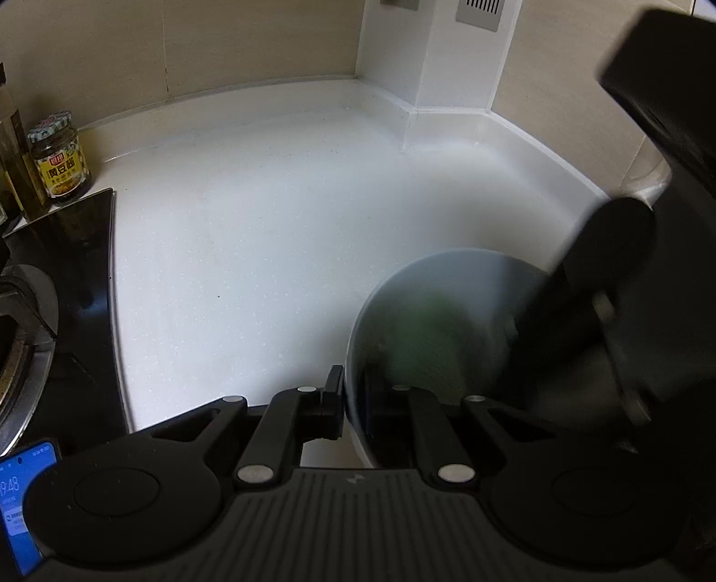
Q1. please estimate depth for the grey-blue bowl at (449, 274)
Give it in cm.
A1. 17.7 centimetres.

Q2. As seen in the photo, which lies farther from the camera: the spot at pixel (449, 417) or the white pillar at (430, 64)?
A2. The white pillar at (430, 64).

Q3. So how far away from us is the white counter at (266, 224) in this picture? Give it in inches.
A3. 10.8 inches.

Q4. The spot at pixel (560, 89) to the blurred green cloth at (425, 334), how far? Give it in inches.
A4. 15.1 inches.

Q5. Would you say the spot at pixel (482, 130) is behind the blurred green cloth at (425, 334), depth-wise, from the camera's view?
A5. Yes.

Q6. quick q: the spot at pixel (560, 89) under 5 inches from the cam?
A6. No.

